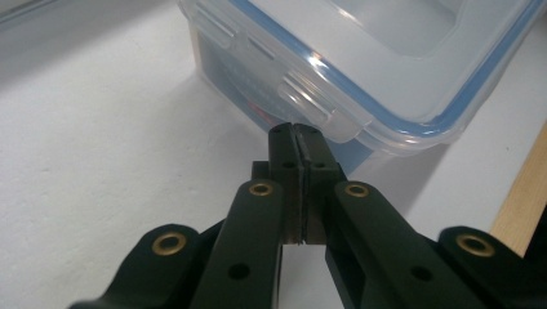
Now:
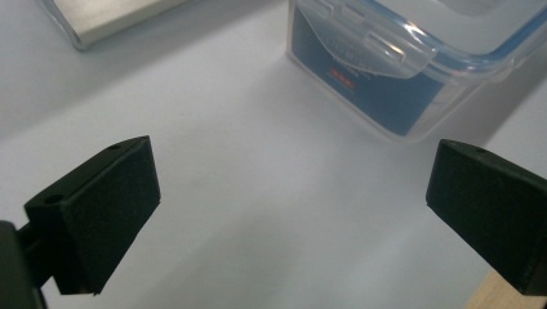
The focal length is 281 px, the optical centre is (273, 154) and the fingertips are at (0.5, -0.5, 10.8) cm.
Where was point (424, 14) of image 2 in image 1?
[351, 53]
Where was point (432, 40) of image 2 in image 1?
[365, 98]
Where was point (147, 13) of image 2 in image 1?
out of view
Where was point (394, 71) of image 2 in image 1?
[319, 128]
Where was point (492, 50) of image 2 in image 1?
[438, 113]
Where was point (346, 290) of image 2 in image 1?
out of view
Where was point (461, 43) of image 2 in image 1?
[400, 102]
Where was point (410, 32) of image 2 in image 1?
[336, 86]
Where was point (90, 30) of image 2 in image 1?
out of view
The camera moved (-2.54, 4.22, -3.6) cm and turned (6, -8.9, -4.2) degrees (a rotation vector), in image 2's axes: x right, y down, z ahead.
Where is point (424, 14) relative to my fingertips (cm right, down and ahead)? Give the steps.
Same point in image 1: (351, 53)
Lens distortion: small
Without the rotation = (351, 53) rotated by (-6, 8.9, 4.2) degrees = (404, 88)
Disparity in y = 88 - 14 = 74 px
Pixels from centre = 88 - 154 = -66 px
Depth = (focal length * move down - pixels from centre * move ahead) / disparity = (281 * 4.22 - (-66) * (-3.6)) / 74 = (1185.82 - 237.6) / 74 = 948.22 / 74 = 12.8 cm
Right of the camera = (x - centre x) * depth / focal length = (424 - 273) * 12.8 / 281 = 6.9 cm
Down from the camera = (y - centre y) * depth / focal length = (14 - 154) * 12.8 / 281 = -6.4 cm
From the fingertips = (right, down, depth) - fingertips = (6.9, -6.4, 12.8) - (0.5, -0.5, 10.8) = (6.4, -5.9, 2.0) cm
Would closing now pinch that exact spot? no
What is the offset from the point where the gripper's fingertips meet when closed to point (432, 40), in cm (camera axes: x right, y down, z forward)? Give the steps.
Same point in image 1: (365, 98)
Lens distortion: small
Without the rotation = (365, 98) rotated by (-6, 8.9, 4.2) degrees = (418, 134)
Disparity in y = 134 - 40 = 94 px
Pixels from centre = 134 - 154 = -20 px
Depth = (focal length * move down - pixels from centre * move ahead) / disparity = (281 * 4.22 - (-20) * (-3.6)) / 94 = (1185.82 - 72) / 94 = 1113.82 / 94 = 11.8 cm
Right of the camera = (x - centre x) * depth / focal length = (432 - 273) * 11.8 / 281 = 6.7 cm
Down from the camera = (y - centre y) * depth / focal length = (40 - 154) * 11.8 / 281 = -4.8 cm
From the fingertips = (right, down, depth) - fingertips = (6.7, -4.8, 11.8) - (0.5, -0.5, 10.8) = (6.2, -4.3, 1.0) cm
Would closing now pinch that exact spot? no
